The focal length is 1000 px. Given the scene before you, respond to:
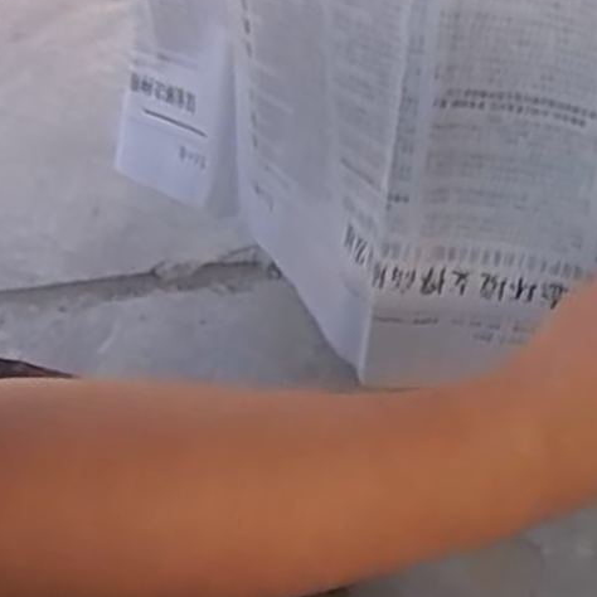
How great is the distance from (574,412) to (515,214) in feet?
0.500

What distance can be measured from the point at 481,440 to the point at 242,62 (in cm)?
33.0

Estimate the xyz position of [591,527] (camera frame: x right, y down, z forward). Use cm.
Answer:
(19.5, 15.2, 66.1)

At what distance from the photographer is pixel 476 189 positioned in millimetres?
419

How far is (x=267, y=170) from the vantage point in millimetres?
570

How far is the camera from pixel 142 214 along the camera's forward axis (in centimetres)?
110.8

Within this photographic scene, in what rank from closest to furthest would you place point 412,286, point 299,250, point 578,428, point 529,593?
1. point 578,428
2. point 412,286
3. point 299,250
4. point 529,593

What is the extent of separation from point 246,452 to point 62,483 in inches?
2.07

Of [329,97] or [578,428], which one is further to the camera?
[329,97]

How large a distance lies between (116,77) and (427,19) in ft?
3.589

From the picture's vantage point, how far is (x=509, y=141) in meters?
0.405

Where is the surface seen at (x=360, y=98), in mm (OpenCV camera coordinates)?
(28, -89, 444)

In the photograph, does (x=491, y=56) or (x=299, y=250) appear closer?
(x=491, y=56)

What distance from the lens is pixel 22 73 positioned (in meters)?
1.494

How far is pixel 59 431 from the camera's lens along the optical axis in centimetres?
29.9

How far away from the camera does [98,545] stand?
0.283m

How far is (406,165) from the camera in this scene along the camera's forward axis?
0.419 metres

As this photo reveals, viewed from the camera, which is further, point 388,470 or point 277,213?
point 277,213

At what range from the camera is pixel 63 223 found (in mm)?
1139

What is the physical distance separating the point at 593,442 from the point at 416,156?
16.9 centimetres

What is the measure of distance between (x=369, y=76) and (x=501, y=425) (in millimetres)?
199

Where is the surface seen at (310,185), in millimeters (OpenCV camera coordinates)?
(6, -59, 522)

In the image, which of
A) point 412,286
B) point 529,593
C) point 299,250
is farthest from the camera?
point 529,593
